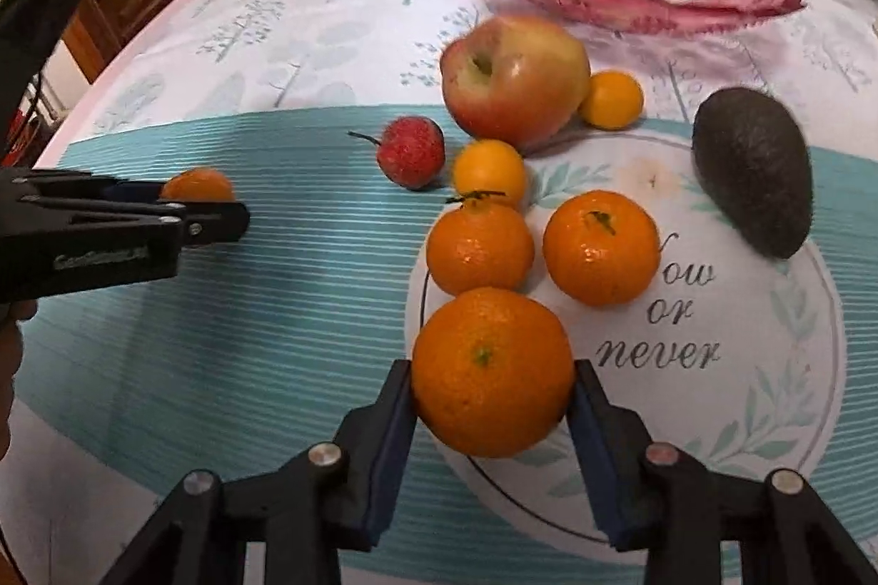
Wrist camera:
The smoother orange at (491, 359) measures 0.041 meters across.
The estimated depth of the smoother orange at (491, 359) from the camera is 0.099 meters.
